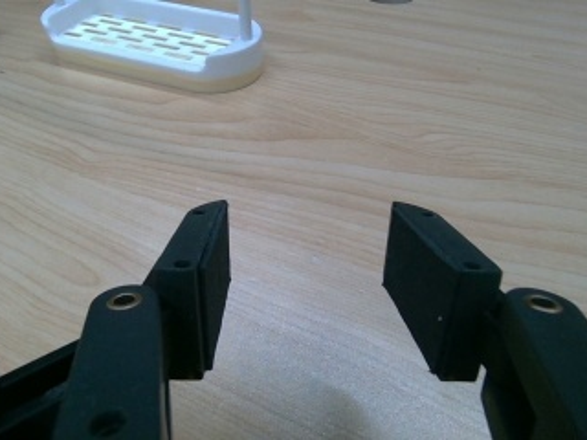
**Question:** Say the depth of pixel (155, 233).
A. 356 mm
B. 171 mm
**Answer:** B. 171 mm

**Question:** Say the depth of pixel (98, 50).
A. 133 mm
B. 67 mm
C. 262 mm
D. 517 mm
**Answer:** C. 262 mm

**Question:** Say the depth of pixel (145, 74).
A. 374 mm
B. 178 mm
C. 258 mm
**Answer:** C. 258 mm

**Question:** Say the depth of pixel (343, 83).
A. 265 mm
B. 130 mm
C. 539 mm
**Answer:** A. 265 mm

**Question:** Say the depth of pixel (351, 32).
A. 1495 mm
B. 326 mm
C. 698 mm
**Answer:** B. 326 mm

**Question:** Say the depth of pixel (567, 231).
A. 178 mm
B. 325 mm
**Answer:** A. 178 mm

